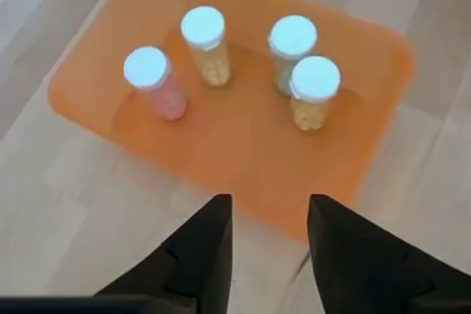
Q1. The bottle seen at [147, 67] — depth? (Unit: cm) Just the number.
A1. 24.5

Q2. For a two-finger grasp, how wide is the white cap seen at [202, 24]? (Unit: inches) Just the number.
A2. 1.0

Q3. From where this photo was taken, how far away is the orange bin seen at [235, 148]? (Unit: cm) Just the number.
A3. 29.3

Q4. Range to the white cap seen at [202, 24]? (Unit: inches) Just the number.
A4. 9.8

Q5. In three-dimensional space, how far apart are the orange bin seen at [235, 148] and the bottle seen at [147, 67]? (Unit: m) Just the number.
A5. 0.086

